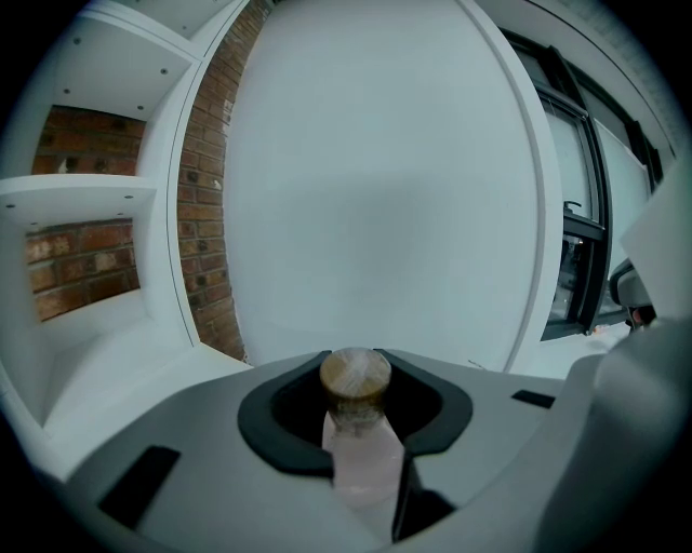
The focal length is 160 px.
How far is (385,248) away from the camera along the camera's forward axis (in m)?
0.407

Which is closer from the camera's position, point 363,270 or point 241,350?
point 363,270

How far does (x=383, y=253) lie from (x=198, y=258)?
584 mm

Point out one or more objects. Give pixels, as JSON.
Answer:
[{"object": "small clear bottle", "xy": [364, 463]}, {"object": "cork stopper", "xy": [355, 376]}]

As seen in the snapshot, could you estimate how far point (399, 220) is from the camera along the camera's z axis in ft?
1.264

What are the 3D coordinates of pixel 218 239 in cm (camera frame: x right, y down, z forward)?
(-46.7, -12.9, 50.0)

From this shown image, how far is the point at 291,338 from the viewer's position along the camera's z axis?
53.8 cm

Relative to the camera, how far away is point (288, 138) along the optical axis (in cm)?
39.5

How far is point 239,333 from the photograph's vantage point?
595 mm

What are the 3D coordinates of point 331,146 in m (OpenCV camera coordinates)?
(-0.043, -0.351, 0.378)

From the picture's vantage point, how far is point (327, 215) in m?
0.422

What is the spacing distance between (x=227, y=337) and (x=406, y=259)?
699 mm

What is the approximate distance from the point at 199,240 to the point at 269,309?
339mm

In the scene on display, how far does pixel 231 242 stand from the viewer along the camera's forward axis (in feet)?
1.691

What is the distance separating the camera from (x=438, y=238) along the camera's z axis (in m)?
0.372

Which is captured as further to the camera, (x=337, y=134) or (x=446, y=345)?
(x=446, y=345)

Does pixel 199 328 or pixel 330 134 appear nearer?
pixel 330 134

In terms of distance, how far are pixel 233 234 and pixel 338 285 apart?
0.425m
